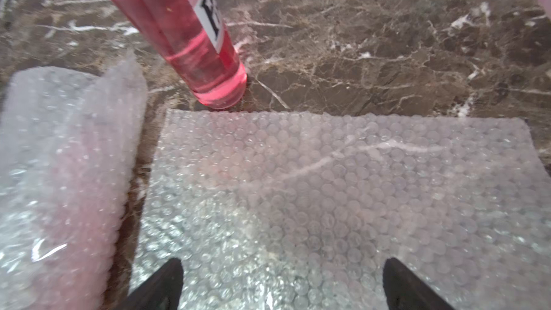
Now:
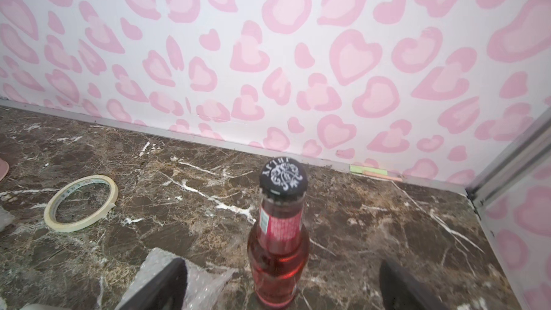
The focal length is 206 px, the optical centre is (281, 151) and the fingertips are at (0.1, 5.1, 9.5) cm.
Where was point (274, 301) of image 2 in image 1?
[209, 86]
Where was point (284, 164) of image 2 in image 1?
out of view
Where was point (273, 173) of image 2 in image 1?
out of view
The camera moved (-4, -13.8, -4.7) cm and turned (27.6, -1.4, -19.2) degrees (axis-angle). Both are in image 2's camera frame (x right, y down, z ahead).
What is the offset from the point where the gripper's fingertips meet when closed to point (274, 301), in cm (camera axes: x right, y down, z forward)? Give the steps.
In image 1: (209, 86)
Lens distortion: small, but non-square pixels can throw off triangulation
Estimated depth ≈ 21.8 cm
Right of the camera ≈ -0.7 cm
Down from the camera ≈ 14.8 cm
From the fingertips = (right, down, depth) − fingertips = (-0.7, 14.8, 21.8) − (0.1, 5.1, 9.5) = (-0.8, 9.7, 12.3) cm
Is that point where the fingertips would close? no
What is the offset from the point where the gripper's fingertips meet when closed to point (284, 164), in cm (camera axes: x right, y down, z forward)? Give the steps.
In image 1: out of view, so can't triangulate
Estimated depth ≈ 11.9 cm
Right of the camera = (x − centre x) × depth ÷ focal length = (284 − 281) × 11.9 ÷ 206 = 0.2 cm
Down from the camera = (y − centre y) × depth ÷ focal length = (164 − 151) × 11.9 ÷ 206 = 0.8 cm
From the fingertips = (right, down, depth) − fingertips = (0.2, 0.8, 11.9) − (0.1, 5.1, 9.5) = (0.1, -4.3, 2.4) cm
Is that point where the fingertips would close? no
